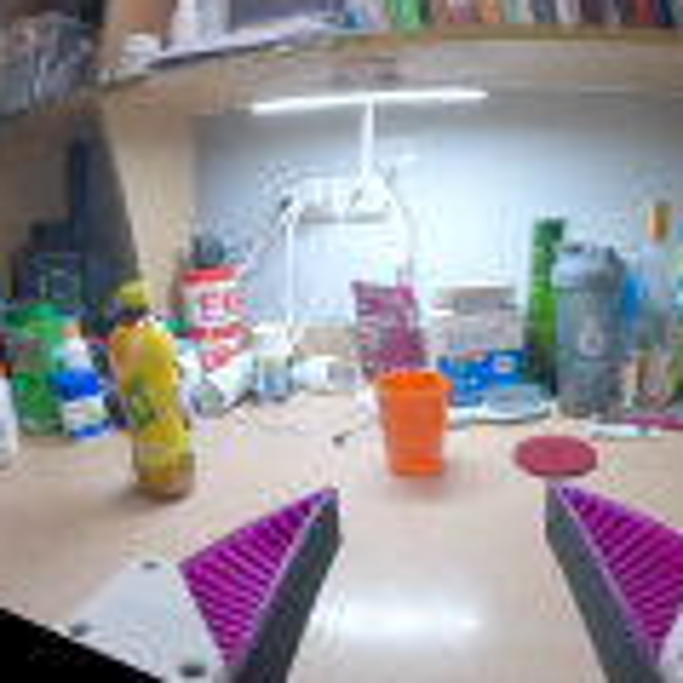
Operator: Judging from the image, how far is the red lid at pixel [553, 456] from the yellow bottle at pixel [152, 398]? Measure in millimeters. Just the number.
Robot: 412
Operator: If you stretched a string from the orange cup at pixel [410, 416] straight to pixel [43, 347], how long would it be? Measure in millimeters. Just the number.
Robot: 494
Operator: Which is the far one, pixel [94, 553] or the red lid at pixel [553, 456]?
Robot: red lid at pixel [553, 456]
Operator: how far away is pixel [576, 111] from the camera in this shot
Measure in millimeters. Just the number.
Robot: 740
